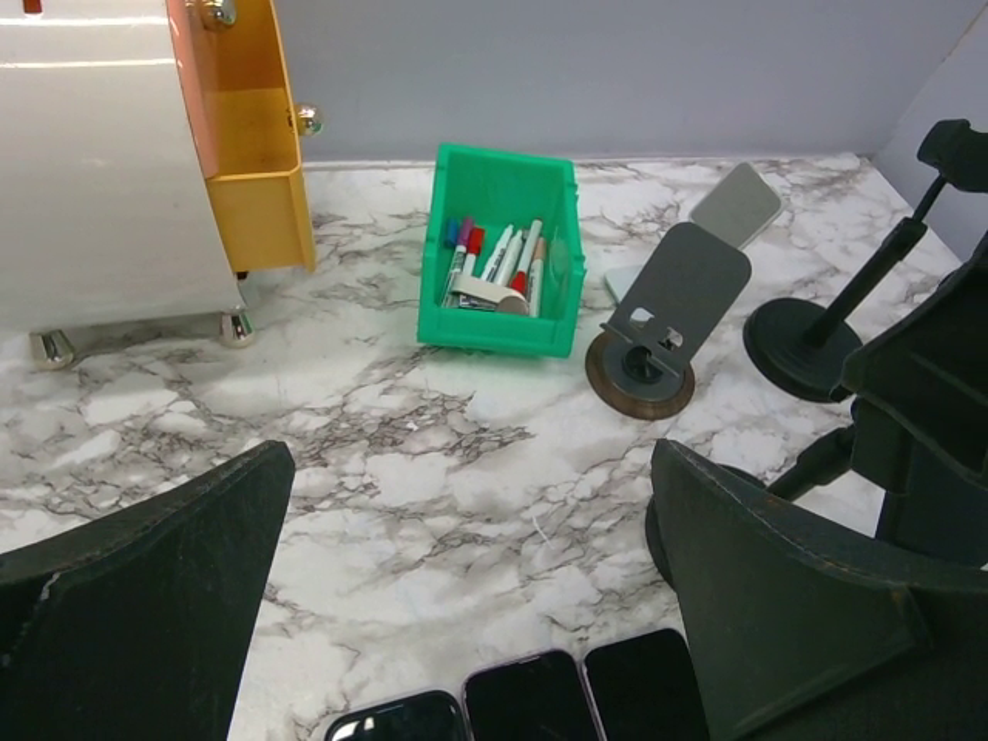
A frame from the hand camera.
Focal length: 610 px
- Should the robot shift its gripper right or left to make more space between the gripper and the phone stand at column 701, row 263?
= left
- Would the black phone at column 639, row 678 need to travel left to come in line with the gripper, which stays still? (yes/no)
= yes
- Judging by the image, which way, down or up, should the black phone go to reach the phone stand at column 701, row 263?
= up
